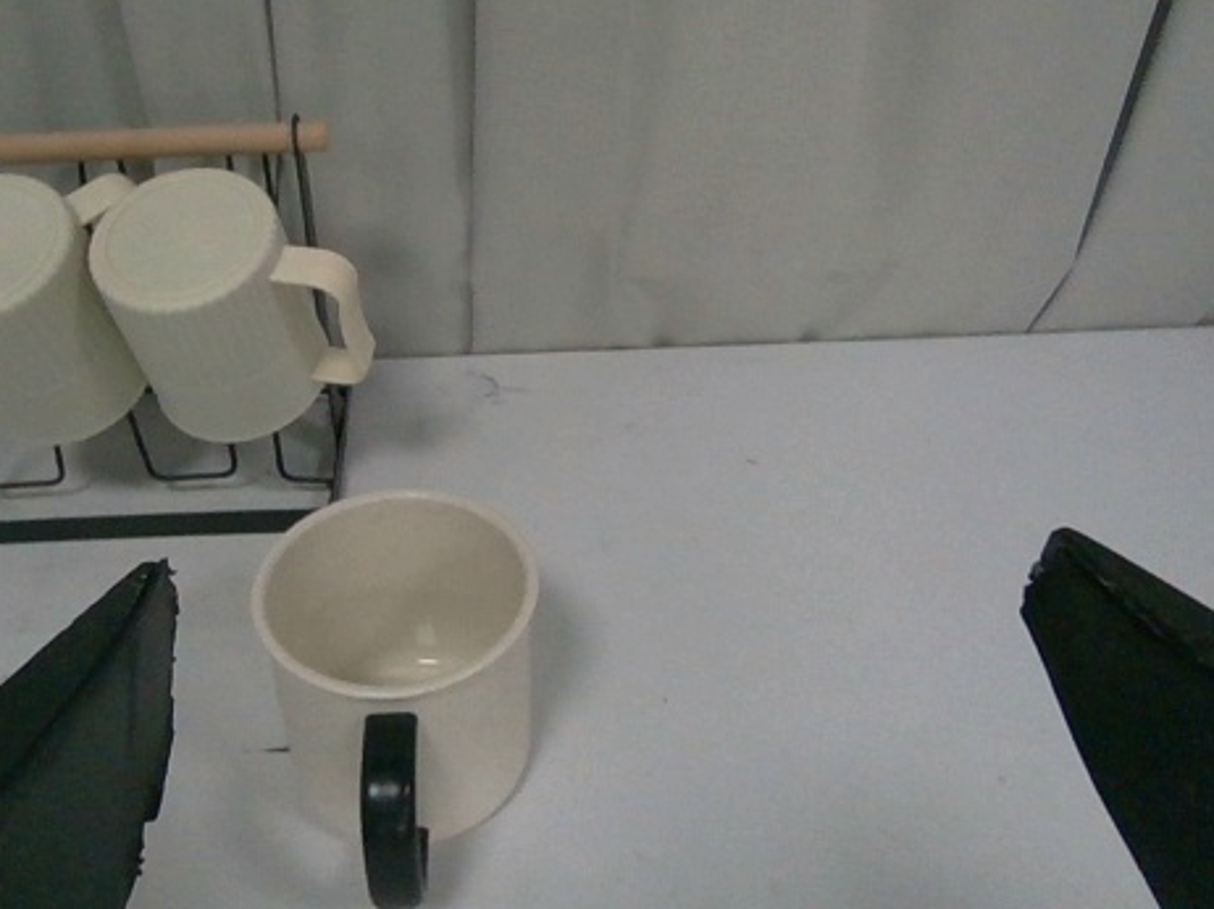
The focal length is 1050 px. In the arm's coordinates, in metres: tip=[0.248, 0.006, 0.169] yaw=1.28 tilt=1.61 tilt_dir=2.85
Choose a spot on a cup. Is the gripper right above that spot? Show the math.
Cup: at (395, 602)
Where the gripper would land: below the image
Error right in the image ≈ -0.047 m
Error up in the image ≈ 0.232 m
Image right, in the arm's axes = (cos(yaw), sin(yaw)) = (cos(1.28), sin(1.28)) = (0.287, 0.958)
Image up, in the arm's axes = (-sin(yaw), cos(yaw)) = (-0.958, 0.287)
Move = error right * image right + error up * image up = -0.047 * (0.287, 0.958) + 0.232 * (-0.958, 0.287) = (-0.236, 0.022) m
New position = tip + move = (0.248, 0.006) + (-0.236, 0.022) = (0.012, 0.028) m
Length of the move = sqrt((-0.236)^2 + 0.022^2) = 0.237 m
Lined up (within 0.02 m)? 0.237 >= 0.02, so no
